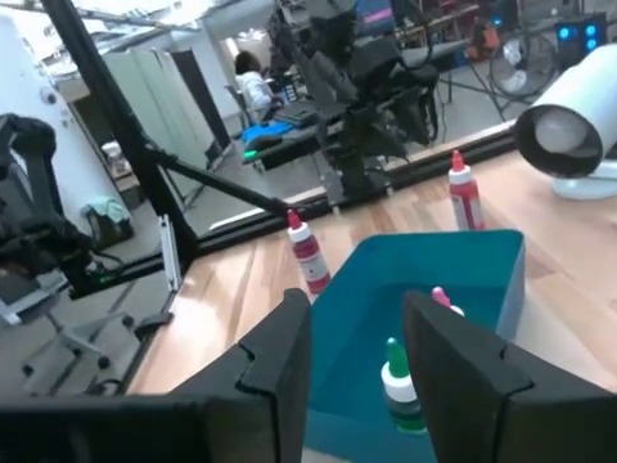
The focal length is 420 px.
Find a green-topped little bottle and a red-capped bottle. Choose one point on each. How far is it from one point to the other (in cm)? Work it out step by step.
Green-topped little bottle: pixel (400, 392), depth ≈ 26.2 cm
Red-capped bottle: pixel (306, 246), depth ≈ 54.5 cm
Difference in the image plane ≈ 10.7 cm
Depth difference = 54.5 - 26.2 = 28.3 cm
Straight-line distance = √(difference in the image plane² + depth difference²) = √(10.7² + 28.3²) = 30.3 cm
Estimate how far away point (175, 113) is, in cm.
482.8
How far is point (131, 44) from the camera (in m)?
4.47
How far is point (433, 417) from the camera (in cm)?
8.5
